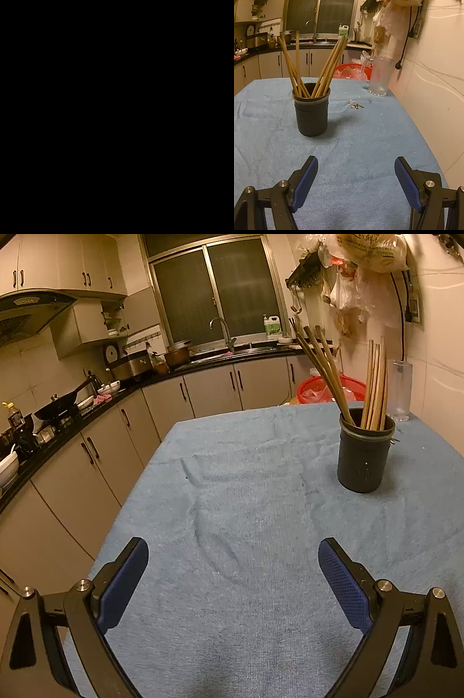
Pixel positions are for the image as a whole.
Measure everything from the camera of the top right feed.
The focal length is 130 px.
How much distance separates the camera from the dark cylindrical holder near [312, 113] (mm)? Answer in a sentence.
The estimated depth of the dark cylindrical holder near [312, 113] from the camera is 251 millimeters.
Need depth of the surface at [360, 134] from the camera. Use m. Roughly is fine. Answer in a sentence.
Along the camera's viewing axis, the surface at [360, 134] is 0.31 meters out.
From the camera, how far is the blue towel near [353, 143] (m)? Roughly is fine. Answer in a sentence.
The camera is separated from the blue towel near [353, 143] by 0.28 meters.
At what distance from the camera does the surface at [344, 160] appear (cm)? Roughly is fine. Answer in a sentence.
Looking through the camera, the surface at [344, 160] is about 24 centimeters away.
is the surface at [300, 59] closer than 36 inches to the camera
no
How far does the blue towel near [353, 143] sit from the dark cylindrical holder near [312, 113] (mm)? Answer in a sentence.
distance from the dark cylindrical holder near [312, 113] to the blue towel near [353, 143] is roughly 111 millimeters
